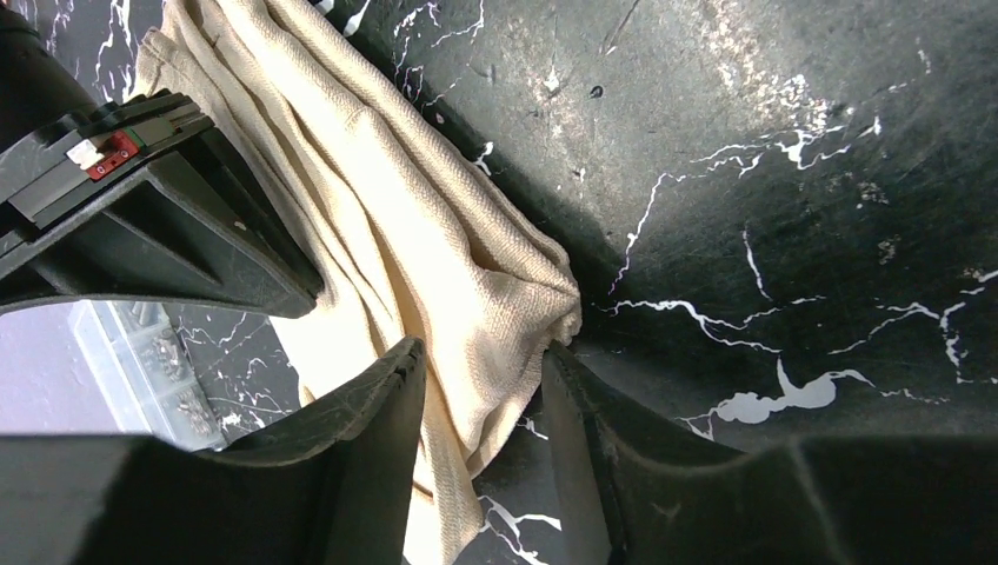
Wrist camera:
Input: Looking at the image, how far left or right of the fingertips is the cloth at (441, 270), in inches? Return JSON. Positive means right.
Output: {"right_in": -0.5}
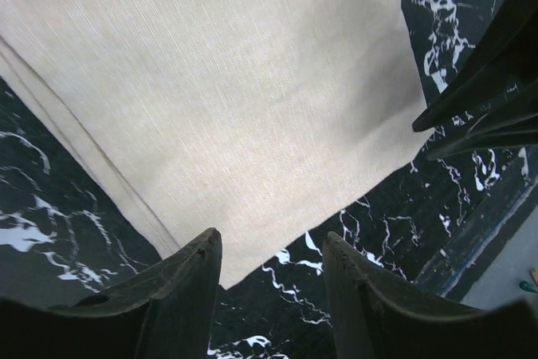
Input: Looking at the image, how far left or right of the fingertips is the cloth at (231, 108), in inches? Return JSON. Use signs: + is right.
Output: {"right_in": -1.1}
